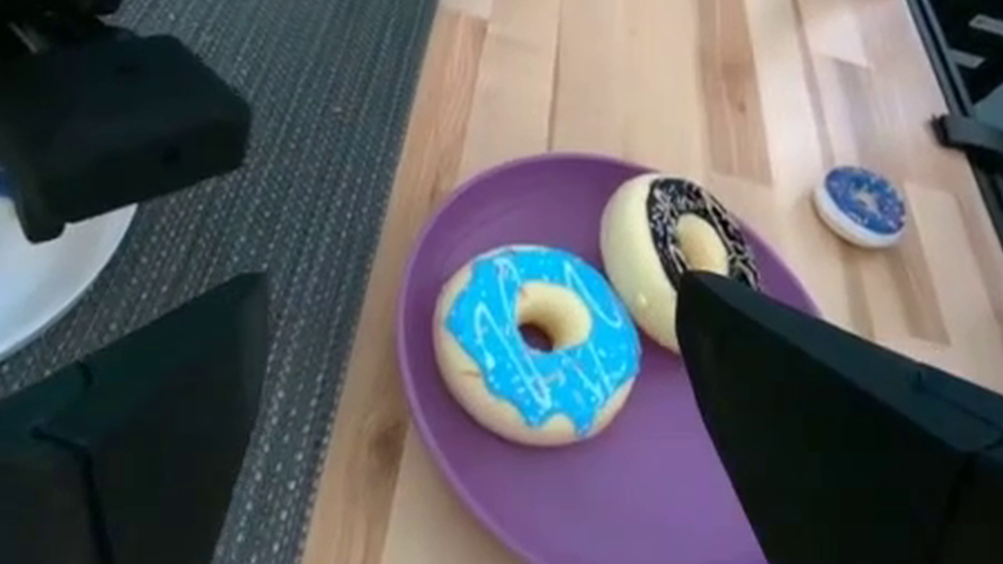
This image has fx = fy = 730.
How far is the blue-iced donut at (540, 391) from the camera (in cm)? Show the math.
Physical size ≈ 7.8 cm
Edge pixels: (477, 260), (592, 432)
Size in pixels = √((592 - 477)² + (432 - 260)²) = 207 px
Distance = focal length × physical size / size in pixels = 730 × 7.8 / 207 = 27.5 cm
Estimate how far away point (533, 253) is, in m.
0.303
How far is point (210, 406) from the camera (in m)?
0.083
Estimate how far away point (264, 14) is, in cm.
40.1
